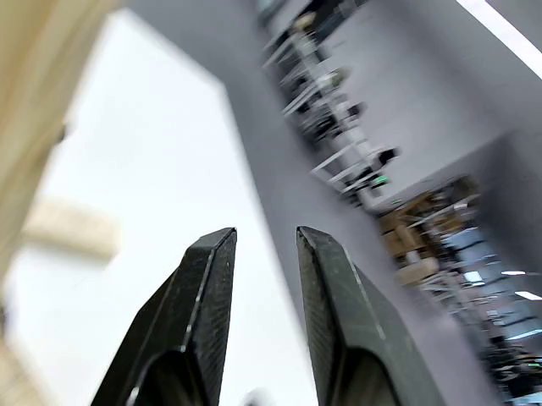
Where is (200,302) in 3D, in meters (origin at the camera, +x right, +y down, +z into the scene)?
(-0.016, 0.020, 0.060)

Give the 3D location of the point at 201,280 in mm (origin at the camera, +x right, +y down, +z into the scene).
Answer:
(-17, 15, 64)

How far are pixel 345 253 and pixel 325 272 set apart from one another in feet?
0.038

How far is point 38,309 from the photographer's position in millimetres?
195

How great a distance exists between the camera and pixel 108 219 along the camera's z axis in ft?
0.842

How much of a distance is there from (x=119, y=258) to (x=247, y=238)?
21.8cm

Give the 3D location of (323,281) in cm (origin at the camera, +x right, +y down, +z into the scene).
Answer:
(1.4, 1.5, 6.3)

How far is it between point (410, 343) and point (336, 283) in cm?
1.9

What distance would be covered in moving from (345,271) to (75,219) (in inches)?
10.11

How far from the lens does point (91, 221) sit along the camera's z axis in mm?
243

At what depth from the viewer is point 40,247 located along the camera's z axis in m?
0.219

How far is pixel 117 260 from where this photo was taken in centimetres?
26.6

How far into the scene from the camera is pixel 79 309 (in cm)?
21.8

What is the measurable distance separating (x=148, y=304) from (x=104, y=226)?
228mm

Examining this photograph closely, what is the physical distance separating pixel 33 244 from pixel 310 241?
0.253 meters

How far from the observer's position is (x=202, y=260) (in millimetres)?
70

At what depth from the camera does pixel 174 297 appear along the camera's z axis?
0.062 meters

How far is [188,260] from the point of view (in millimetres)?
71
